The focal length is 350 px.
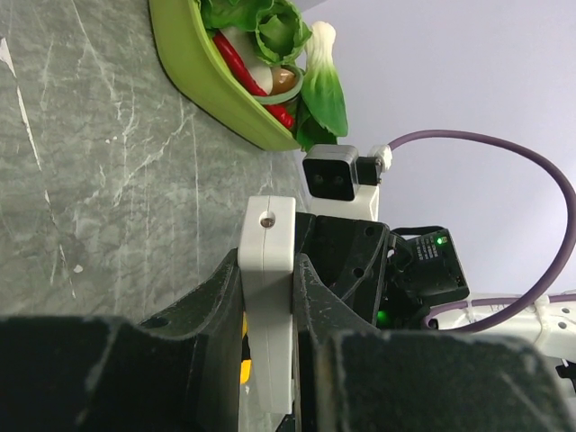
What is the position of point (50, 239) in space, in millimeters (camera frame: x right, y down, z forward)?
(-165, 15, 244)

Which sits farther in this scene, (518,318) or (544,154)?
(544,154)

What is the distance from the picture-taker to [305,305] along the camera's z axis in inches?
3.50

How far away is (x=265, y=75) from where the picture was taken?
0.51 m

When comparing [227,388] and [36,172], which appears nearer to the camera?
[227,388]

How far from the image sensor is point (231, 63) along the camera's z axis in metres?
0.46

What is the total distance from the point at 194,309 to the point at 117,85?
33.4 cm

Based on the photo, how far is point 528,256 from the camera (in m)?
0.69

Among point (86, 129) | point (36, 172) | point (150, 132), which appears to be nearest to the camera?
point (36, 172)

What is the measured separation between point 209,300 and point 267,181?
0.54 m

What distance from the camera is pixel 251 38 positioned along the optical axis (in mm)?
457

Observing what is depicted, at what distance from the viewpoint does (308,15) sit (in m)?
0.80

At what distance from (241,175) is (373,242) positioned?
32.7 cm

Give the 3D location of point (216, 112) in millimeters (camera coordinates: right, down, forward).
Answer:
(-96, -144, 481)

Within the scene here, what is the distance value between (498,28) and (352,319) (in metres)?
0.81

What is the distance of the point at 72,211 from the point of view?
26.5cm

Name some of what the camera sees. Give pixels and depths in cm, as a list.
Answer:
- remote (267, 297): 13.4 cm

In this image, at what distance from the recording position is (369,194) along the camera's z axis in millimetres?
288
